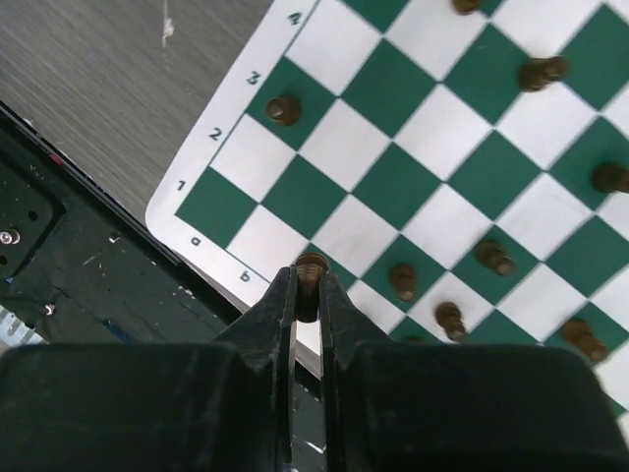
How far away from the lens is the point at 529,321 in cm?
22.8

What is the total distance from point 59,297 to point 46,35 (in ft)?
0.520

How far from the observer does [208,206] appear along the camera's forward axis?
0.228 metres

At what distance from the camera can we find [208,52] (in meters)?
0.206

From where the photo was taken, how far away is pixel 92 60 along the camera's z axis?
0.213m

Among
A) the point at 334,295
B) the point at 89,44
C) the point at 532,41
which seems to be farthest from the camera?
the point at 89,44

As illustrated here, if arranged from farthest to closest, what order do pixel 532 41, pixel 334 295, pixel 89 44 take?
pixel 89 44, pixel 532 41, pixel 334 295

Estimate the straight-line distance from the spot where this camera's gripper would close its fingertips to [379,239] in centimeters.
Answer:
8.5

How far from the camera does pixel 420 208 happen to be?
216 mm

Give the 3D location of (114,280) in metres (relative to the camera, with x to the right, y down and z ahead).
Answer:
(-0.131, 0.029, 0.248)

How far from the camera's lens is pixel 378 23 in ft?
0.631

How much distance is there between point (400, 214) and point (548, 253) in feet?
0.283

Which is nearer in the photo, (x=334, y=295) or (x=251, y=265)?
(x=334, y=295)

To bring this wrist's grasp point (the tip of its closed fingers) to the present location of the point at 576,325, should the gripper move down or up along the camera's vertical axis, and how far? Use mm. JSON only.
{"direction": "down", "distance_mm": 34}

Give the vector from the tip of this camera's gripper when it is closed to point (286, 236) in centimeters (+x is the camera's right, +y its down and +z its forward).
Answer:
(-1.5, -1.7, 7.9)

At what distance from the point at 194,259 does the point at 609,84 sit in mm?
244

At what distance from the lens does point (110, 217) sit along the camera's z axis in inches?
9.40

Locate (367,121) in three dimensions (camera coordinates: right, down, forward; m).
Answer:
(0.027, -0.061, 0.206)

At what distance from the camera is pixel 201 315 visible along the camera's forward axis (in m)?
0.249

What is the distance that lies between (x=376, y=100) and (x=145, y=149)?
13.5 cm

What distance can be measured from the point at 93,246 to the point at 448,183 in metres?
0.219

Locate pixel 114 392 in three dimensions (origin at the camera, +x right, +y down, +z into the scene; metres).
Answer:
(-0.017, 0.013, 0.032)

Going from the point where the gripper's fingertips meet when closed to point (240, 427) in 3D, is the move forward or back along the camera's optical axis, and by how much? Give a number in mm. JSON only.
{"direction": "back", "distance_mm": 96}

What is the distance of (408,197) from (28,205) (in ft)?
0.743

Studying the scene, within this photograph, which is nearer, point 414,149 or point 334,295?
point 334,295

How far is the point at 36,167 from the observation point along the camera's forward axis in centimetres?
23.2

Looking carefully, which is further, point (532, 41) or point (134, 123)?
point (134, 123)
